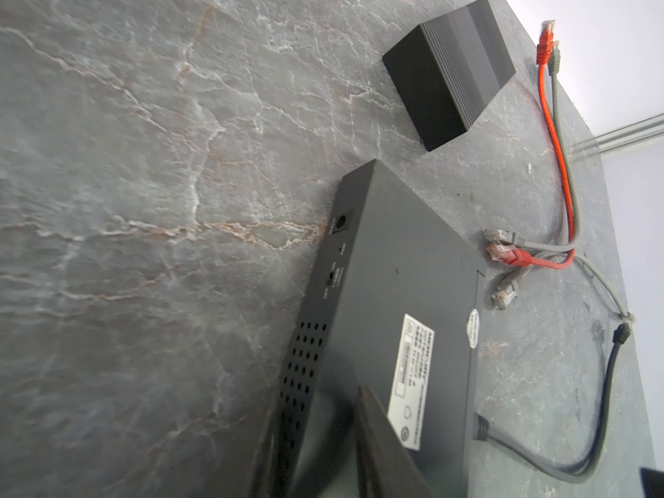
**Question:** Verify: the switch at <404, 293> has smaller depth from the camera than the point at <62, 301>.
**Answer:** nope

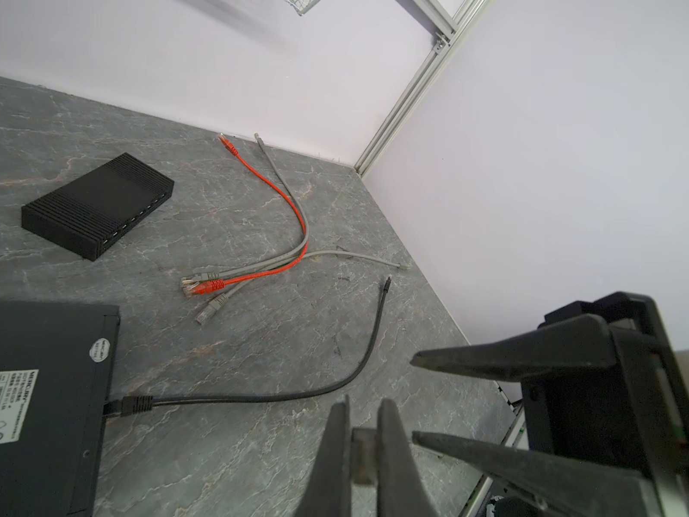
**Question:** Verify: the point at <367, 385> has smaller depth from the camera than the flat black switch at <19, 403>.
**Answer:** nope

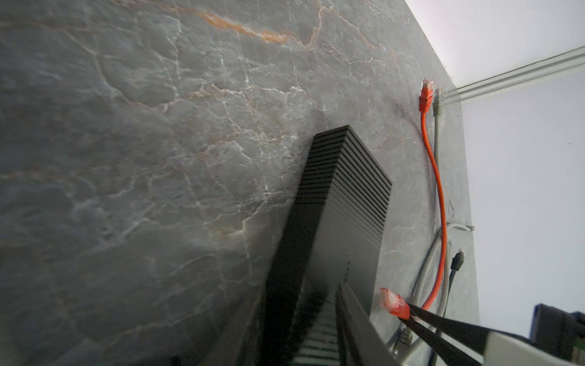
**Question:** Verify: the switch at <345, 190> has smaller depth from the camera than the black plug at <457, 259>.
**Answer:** yep

